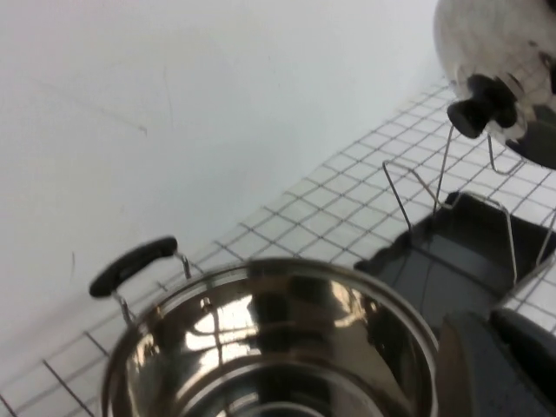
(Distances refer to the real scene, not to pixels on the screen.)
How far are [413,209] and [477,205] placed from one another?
90mm

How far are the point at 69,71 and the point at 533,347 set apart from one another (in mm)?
441

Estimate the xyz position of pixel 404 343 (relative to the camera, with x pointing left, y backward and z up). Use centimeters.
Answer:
(-9.6, -39.2, -9.5)

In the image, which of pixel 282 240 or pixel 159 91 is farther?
pixel 282 240

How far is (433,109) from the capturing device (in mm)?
1008

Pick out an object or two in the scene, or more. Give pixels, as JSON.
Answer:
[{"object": "pot lid", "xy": [496, 43]}]

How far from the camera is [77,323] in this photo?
1.849 ft

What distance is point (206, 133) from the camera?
23.63 inches

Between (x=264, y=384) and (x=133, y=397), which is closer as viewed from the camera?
(x=133, y=397)

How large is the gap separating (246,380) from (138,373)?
0.117 m

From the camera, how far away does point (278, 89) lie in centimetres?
66.7

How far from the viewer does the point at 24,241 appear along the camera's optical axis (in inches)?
18.72

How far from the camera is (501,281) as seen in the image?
60.2cm

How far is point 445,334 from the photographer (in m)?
0.107

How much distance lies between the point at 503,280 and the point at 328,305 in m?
0.270

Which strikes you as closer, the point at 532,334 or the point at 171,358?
the point at 532,334

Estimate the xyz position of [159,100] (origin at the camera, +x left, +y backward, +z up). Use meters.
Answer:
(0.116, -0.531, 0.116)

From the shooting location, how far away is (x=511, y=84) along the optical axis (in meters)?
0.385
